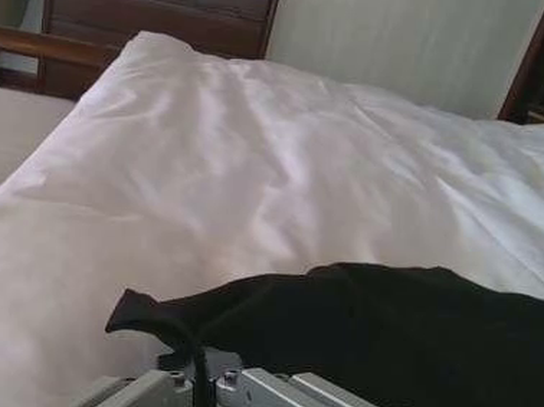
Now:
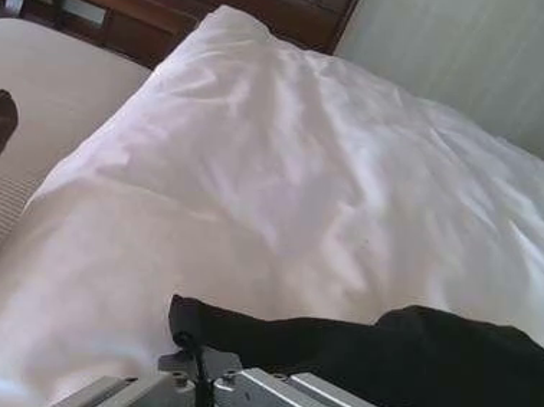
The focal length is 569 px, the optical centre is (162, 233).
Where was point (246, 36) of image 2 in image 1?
[166, 55]
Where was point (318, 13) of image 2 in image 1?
[242, 24]
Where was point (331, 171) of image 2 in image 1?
[254, 160]
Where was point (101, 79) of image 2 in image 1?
[36, 122]
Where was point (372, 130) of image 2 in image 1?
[295, 118]
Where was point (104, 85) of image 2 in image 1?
[39, 126]
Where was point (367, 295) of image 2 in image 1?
[294, 261]
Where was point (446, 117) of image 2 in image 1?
[372, 96]
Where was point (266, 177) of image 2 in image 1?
[189, 175]
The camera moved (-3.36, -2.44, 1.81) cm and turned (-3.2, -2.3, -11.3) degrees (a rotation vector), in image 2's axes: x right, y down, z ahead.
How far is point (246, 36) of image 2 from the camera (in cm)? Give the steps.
In image 1: (166, 55)
Lens distortion: small
With the camera's turn undone = (166, 55) rotated by (3.2, 2.3, 11.3) degrees = (228, 26)
Shift in x = 228 - 246 = -18 px
Pixels from centre = 228 - 162 = 66 px
Depth = (focal length * move right - pixels from centre * move ahead) / shift = (569 * (-3.36) - 66 * 1.81) / (-18) = (-1911.84 - 119.46) / (-18) = -2031.3 / (-18) = 112.8 cm
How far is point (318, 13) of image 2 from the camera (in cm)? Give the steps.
In image 1: (242, 24)
Lens distortion: small
With the camera's turn undone = (242, 24) rotated by (3.2, 2.3, 11.3) degrees = (311, 8)
Shift in x = 311 - 318 = -7 px, too small to triangulate
Depth ≈ 268.1 cm
